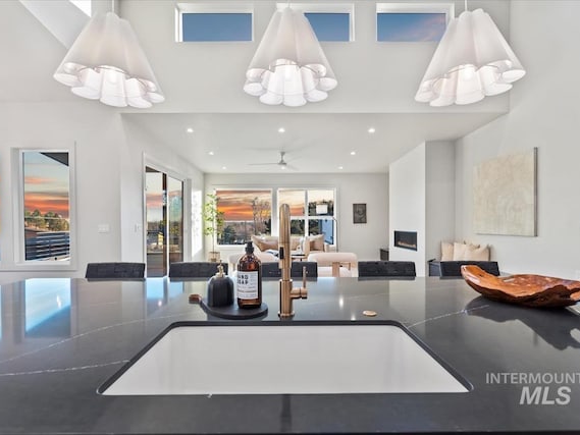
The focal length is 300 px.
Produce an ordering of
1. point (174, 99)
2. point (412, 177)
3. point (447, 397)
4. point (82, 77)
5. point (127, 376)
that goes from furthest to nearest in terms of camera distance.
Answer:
point (412, 177) > point (174, 99) > point (82, 77) > point (127, 376) > point (447, 397)

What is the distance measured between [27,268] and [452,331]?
482 cm

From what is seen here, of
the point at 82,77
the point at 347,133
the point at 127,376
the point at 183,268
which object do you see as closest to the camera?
the point at 127,376

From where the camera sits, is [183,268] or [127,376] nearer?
[127,376]

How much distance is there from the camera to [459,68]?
158cm

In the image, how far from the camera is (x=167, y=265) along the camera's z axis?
18.3 ft

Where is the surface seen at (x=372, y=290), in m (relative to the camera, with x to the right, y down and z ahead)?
(0.40, 0.36, 1.46)

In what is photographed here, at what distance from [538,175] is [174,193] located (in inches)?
231

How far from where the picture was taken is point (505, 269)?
401 centimetres

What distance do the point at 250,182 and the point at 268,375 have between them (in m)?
7.62

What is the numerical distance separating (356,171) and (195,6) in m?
5.46

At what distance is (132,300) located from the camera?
1.28 m

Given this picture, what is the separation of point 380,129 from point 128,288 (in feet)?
13.3

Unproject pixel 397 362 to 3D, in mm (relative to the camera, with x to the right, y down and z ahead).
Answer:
(349, 473, 982)

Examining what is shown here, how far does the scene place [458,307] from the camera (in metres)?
1.20

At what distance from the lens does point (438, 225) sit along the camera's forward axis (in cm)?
517

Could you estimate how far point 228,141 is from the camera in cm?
504

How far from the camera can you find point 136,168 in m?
4.17

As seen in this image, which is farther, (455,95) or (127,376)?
(455,95)

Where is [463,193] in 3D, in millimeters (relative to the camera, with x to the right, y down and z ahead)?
(2850, -402, 4963)

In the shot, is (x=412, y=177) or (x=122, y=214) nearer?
(x=122, y=214)

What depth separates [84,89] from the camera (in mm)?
1749

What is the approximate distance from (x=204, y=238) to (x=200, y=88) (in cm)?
529
